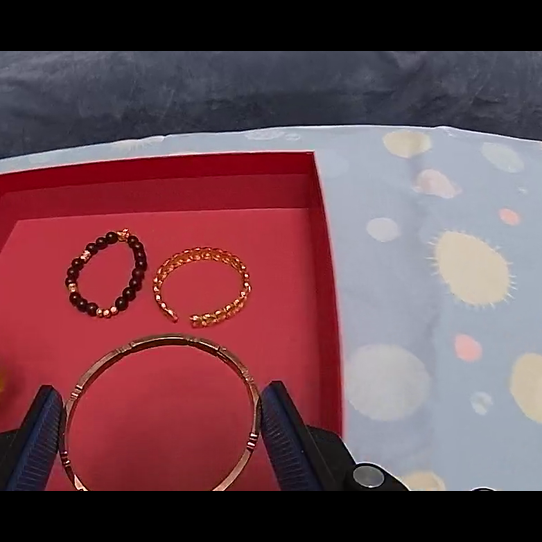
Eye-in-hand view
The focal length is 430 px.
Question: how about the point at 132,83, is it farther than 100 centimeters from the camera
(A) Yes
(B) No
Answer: (B) No

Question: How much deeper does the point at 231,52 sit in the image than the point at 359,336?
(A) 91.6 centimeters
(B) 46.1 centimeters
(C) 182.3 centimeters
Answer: (B) 46.1 centimeters

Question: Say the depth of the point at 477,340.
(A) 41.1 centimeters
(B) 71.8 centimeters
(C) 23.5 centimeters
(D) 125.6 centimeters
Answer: (C) 23.5 centimeters

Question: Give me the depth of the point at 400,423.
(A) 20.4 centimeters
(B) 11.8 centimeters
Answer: (A) 20.4 centimeters

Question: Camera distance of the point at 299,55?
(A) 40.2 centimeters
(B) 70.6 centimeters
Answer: (B) 70.6 centimeters

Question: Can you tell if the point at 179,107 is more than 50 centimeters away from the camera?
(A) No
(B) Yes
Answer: (B) Yes

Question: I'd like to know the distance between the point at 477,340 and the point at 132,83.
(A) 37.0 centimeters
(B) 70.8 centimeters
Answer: (B) 70.8 centimeters

